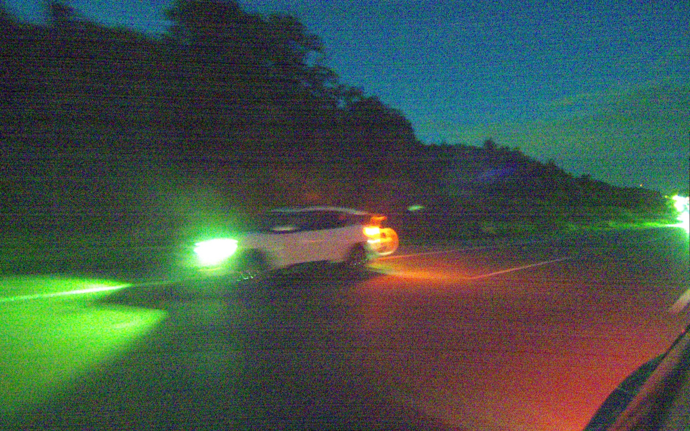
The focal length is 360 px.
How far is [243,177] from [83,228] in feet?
28.6

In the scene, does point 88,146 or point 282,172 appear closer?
point 88,146

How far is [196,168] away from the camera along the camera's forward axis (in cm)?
1886

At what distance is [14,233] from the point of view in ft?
35.9

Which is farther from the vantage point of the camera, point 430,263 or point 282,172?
point 282,172

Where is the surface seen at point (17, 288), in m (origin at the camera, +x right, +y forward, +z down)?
(-6.34, 6.99, 1.45)

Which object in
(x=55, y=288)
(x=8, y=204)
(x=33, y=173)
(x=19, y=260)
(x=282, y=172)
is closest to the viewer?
(x=55, y=288)

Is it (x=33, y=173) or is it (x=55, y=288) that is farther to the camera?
(x=33, y=173)

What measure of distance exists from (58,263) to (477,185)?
134 ft

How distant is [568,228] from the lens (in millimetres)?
32262

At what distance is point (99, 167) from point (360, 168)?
54.8 feet

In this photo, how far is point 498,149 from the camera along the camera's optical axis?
64.7 meters

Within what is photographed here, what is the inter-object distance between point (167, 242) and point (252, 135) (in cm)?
1547

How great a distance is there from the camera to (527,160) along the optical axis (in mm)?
74182

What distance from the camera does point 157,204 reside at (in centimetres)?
1417

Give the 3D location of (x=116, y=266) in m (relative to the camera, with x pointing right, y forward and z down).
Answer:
(-6.10, 9.72, 1.44)

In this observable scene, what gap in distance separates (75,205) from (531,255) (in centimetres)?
1636

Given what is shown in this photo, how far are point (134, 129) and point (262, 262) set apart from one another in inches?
700

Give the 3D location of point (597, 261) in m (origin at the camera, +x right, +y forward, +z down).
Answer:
(8.04, 11.18, 1.51)

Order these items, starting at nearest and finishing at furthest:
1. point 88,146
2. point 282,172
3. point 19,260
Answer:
1. point 19,260
2. point 88,146
3. point 282,172

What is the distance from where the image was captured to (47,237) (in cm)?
1058

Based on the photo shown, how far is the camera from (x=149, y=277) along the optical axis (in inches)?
318

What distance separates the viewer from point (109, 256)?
1019 centimetres
